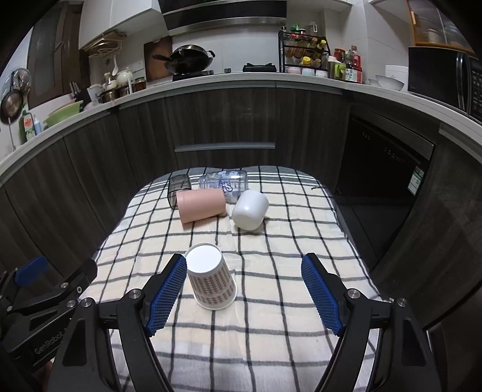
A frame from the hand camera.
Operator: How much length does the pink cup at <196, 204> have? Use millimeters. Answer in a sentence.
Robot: At its longest, the pink cup at <196, 204> measures roughly 104 mm.
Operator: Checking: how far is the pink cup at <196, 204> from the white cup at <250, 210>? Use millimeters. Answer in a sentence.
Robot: The Euclidean distance from the pink cup at <196, 204> to the white cup at <250, 210> measures 116 mm.
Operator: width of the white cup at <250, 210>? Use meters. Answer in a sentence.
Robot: A gripper closing on the white cup at <250, 210> needs an opening of about 0.062 m.
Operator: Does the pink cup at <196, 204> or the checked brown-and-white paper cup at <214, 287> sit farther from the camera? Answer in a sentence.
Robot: In terms of distance to the camera, between the pink cup at <196, 204> and the checked brown-and-white paper cup at <214, 287> the larger belongs to the pink cup.
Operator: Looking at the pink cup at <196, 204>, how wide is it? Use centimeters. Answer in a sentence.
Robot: The real width of the pink cup at <196, 204> is roughly 6.4 cm.
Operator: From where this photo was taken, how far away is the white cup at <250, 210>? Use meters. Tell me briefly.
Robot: The white cup at <250, 210> sits 0.359 m from the camera.
